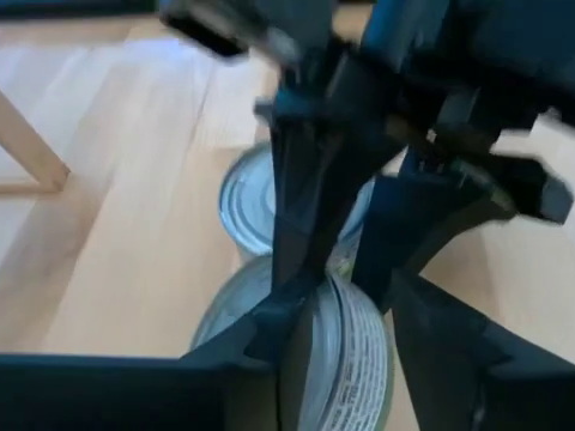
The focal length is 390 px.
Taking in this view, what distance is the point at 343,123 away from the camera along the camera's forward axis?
11.2 cm

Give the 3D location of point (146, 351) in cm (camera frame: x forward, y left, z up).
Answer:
(19.6, 6.9, -6.8)

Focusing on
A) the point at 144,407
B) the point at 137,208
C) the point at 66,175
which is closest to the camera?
the point at 144,407

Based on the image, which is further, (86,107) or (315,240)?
(86,107)

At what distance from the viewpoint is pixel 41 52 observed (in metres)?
0.375

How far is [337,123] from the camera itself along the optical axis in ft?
0.371

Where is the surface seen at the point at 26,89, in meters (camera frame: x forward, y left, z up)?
(0.343, 0.219, 0.107)

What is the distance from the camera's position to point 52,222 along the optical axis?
10.01 inches

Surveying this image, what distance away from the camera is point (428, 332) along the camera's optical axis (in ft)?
0.244

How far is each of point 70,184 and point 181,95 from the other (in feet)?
0.349

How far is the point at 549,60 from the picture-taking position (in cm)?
9.5

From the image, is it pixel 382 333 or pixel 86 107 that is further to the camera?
pixel 86 107

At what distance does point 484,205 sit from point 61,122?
309 mm

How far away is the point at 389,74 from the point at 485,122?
0.132 feet

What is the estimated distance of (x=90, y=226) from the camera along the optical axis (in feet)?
0.813

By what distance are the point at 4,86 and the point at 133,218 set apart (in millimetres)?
211

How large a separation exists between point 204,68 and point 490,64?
0.266 m

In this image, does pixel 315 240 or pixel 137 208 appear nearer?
pixel 315 240

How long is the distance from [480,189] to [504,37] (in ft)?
0.188

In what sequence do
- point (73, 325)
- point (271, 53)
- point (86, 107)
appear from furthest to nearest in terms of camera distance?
point (86, 107) → point (73, 325) → point (271, 53)

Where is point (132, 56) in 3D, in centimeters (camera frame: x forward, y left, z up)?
(35.4, 13.7, 14.0)

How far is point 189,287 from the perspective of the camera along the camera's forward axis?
21.4 cm

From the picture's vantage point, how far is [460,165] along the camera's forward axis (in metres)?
0.153
